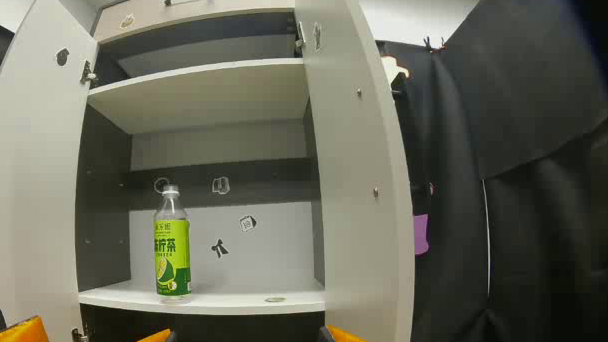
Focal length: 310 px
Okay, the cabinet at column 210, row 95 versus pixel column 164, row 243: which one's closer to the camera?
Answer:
Pixel column 164, row 243.
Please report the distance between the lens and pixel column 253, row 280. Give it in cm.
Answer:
72.2 cm.
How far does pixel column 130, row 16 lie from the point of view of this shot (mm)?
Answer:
555 mm.
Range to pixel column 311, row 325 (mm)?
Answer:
650 mm.
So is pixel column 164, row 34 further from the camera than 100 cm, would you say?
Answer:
No.
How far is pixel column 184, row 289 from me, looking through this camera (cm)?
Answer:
45.4 cm.
